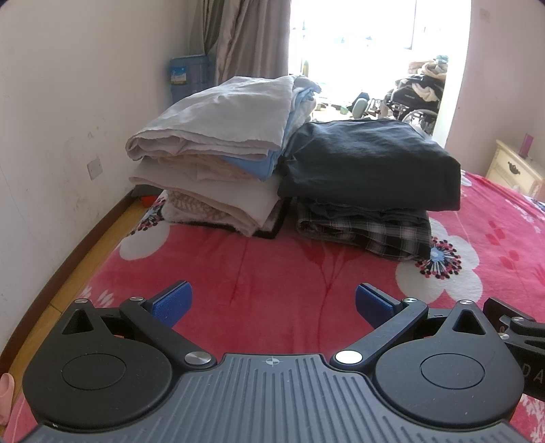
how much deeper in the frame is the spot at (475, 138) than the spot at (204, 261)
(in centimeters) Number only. 107.6
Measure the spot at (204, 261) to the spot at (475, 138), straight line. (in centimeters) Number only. 199.4
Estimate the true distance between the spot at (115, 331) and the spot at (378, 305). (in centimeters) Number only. 11.4
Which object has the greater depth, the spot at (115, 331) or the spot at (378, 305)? spot at (378, 305)
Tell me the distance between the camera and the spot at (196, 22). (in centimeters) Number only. 115.2
